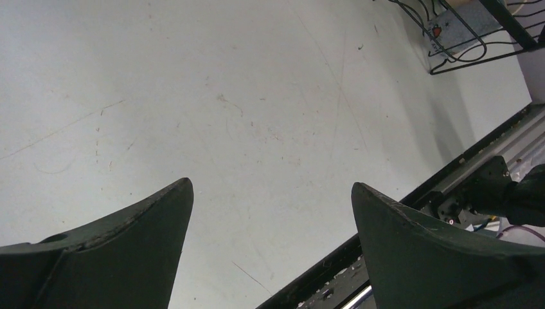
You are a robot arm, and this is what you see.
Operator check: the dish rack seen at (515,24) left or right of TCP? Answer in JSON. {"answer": "right"}
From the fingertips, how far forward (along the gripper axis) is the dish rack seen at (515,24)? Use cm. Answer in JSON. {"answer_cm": 24.7}
